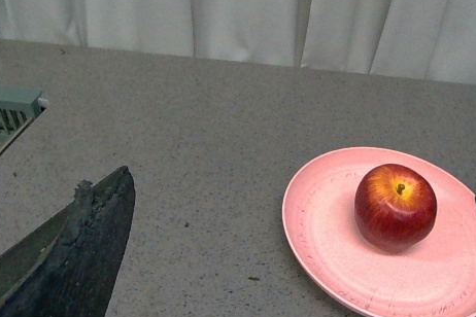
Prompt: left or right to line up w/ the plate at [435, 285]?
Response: right

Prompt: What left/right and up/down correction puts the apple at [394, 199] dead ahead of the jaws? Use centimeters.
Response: right by 11.2 cm, then down by 20.1 cm

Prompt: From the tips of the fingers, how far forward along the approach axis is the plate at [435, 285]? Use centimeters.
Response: 17.3 cm

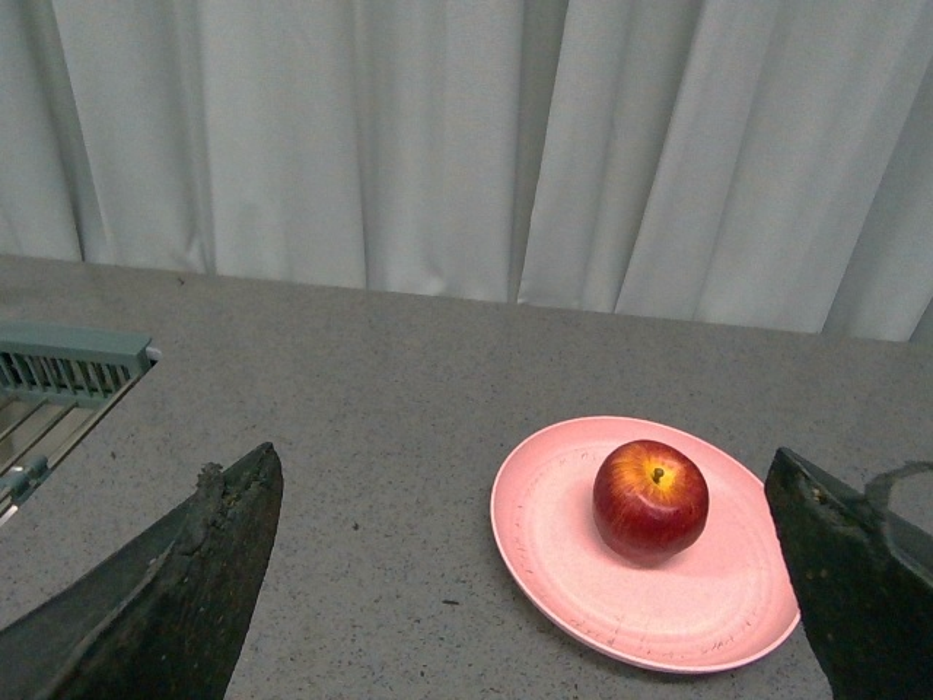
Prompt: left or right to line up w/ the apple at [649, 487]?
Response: right

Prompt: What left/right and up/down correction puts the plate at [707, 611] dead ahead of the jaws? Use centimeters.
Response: right by 15.4 cm, then down by 27.6 cm

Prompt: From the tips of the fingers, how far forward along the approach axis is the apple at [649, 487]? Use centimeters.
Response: 21.4 cm

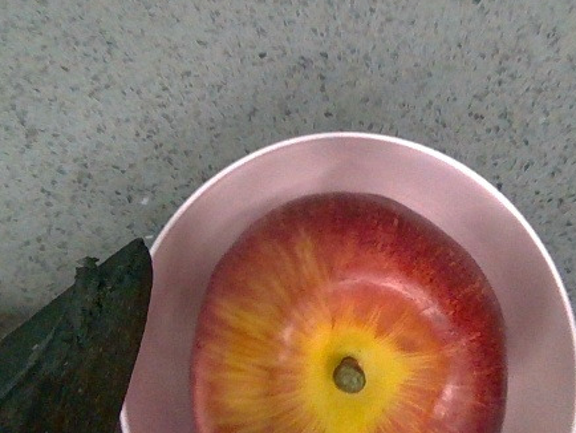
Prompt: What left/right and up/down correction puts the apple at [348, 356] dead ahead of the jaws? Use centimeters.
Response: left by 0.4 cm, then down by 1.9 cm

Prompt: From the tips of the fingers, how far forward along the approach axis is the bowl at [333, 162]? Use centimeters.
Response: 5.9 cm

